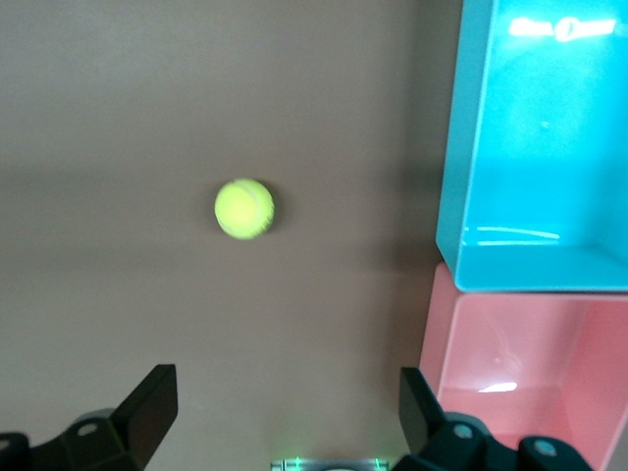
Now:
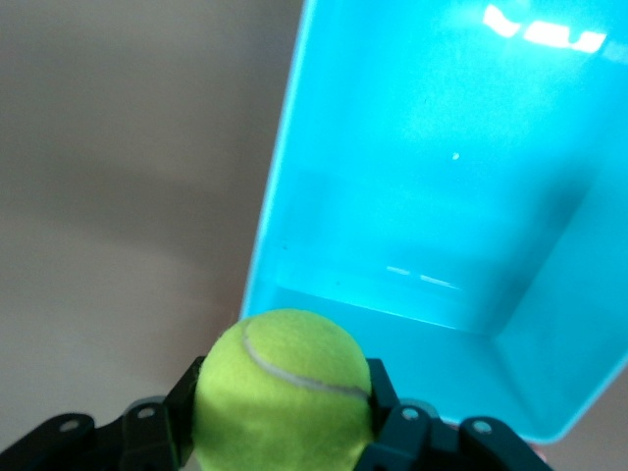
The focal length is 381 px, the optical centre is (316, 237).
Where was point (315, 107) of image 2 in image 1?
[452, 117]
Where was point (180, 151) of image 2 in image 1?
[367, 168]
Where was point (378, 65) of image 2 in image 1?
[487, 82]
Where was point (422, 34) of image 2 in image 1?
[510, 57]
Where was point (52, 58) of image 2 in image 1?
[285, 130]
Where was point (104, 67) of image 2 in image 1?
[317, 127]
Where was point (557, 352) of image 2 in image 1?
out of view
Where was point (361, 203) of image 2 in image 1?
[490, 172]
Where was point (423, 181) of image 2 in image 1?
[527, 146]
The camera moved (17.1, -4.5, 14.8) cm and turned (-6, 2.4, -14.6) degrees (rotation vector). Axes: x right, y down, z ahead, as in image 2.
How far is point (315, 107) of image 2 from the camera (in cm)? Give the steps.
Match in image 1: (452, 117)
Lens distortion: small
Without the rotation = (452, 117) rotated by (6, -2.4, 14.6) degrees = (470, 112)
Shift in x = 470 - 315 = 155 px
Pixels from centre = 470 - 316 = 154 px
Depth = (focal length * move right - pixels from centre * move ahead) / shift = (381 * 17.1 - 154 * 14.8) / 155 = (6515.1 - 2279.2) / 155 = 4235.9 / 155 = 27.3 cm
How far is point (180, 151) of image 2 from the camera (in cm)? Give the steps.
Match in image 1: (367, 168)
Lens distortion: small
Without the rotation = (367, 168) rotated by (6, -2.4, 14.6) degrees = (373, 140)
Shift in x = 373 - 180 = 193 px
Pixels from centre = 373 - 316 = 57 px
Depth = (focal length * move right - pixels from centre * move ahead) / shift = (381 * 17.1 - 57 * 14.8) / 193 = (6515.1 - 843.6) / 193 = 5671.5 / 193 = 29.4 cm
